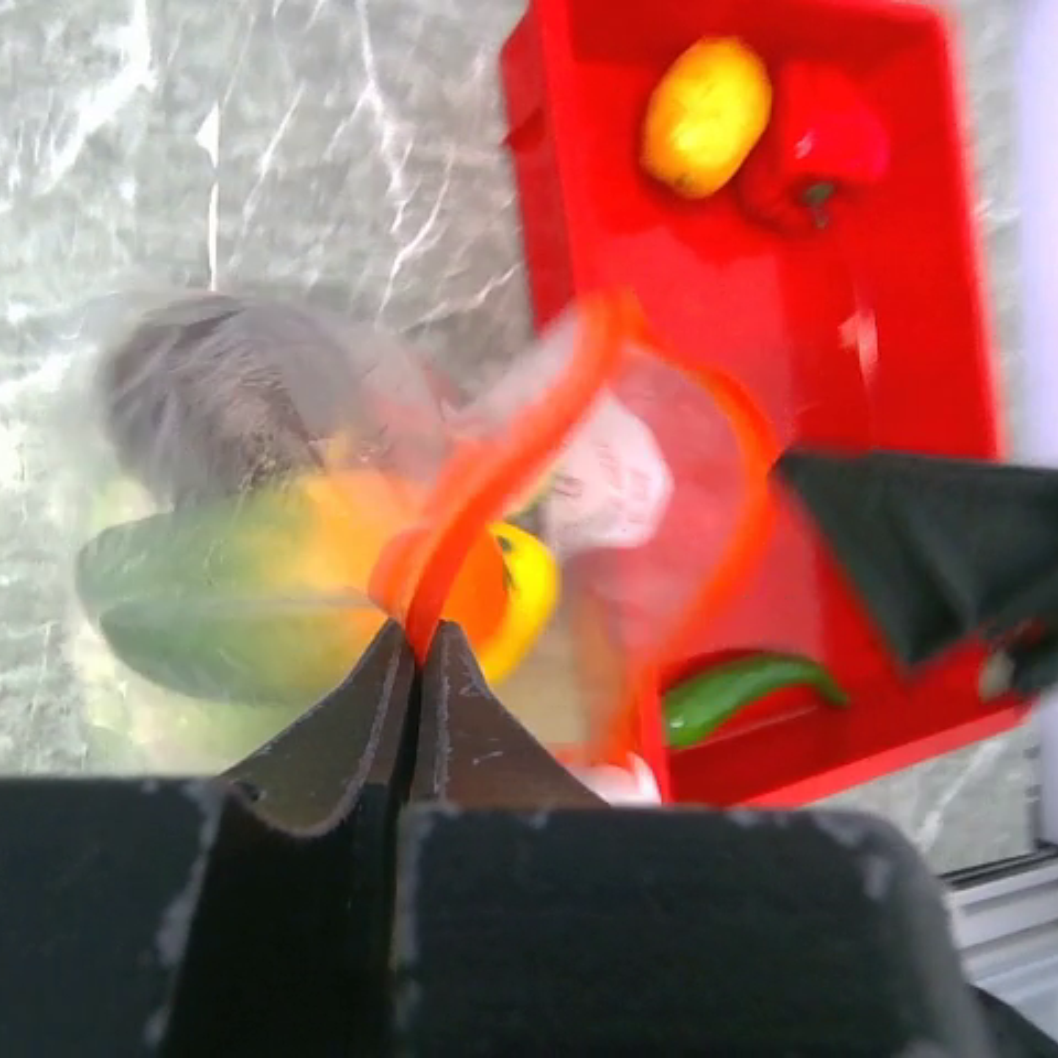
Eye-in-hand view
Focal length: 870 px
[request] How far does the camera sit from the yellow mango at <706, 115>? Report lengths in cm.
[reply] That's 45.4 cm.
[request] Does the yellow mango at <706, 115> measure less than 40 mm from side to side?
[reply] no
